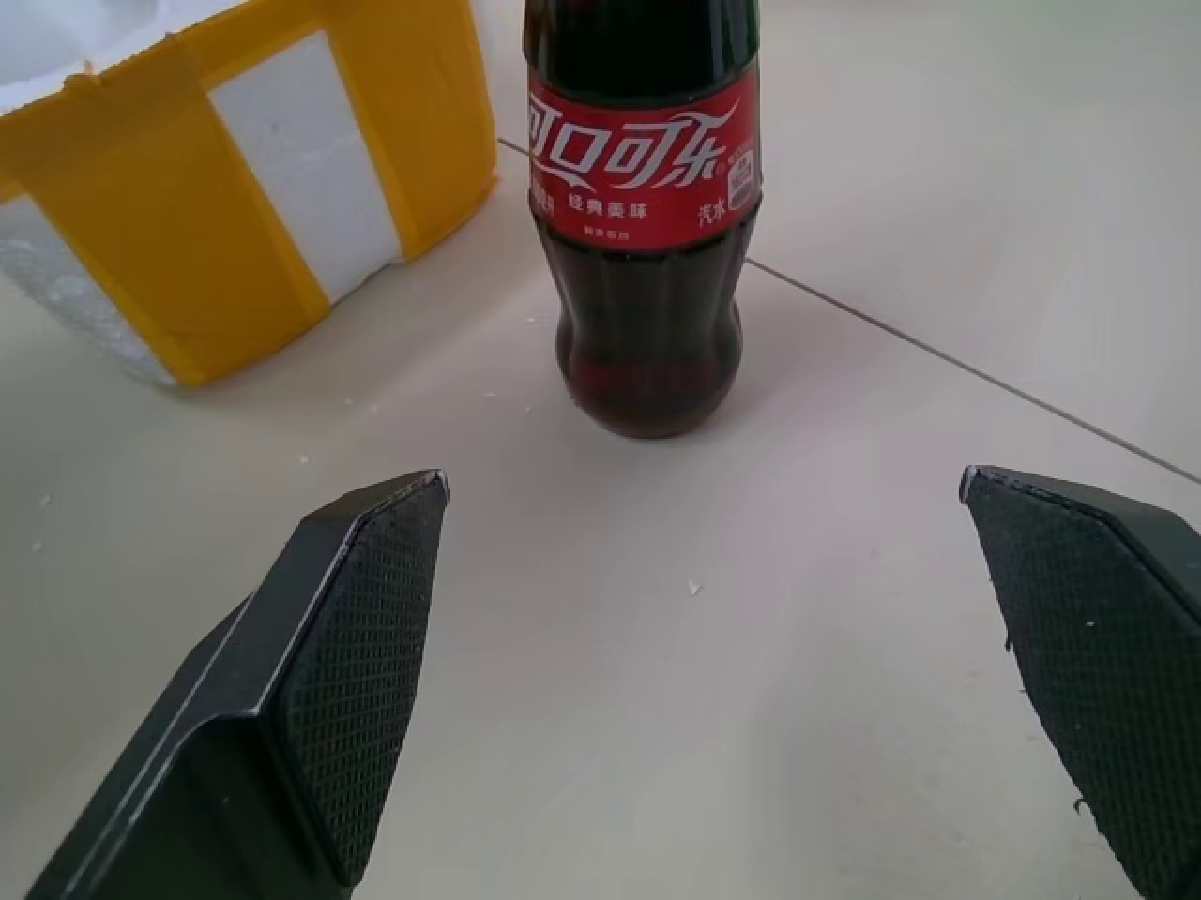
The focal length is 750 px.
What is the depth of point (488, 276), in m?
0.288
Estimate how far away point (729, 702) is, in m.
0.186
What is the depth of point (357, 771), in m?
0.069
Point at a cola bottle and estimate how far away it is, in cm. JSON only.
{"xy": [644, 85], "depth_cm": 14.2}
